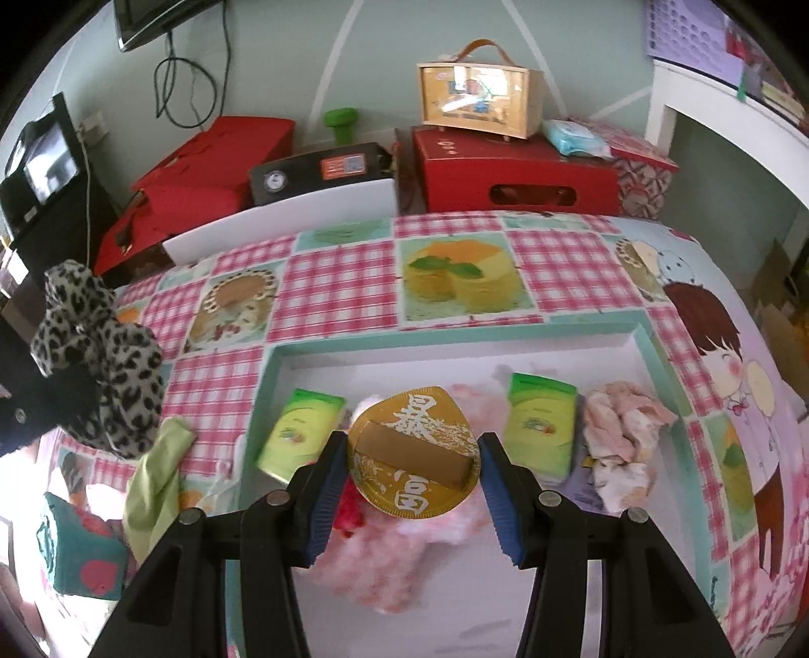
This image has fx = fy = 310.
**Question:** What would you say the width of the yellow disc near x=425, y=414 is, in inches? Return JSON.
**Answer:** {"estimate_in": 1.9}

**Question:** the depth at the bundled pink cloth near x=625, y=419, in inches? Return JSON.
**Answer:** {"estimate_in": 5.8}

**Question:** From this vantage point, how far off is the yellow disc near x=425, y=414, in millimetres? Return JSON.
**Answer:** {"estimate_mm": 116}

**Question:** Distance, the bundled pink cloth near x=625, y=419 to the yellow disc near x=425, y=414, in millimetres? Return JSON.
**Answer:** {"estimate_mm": 125}

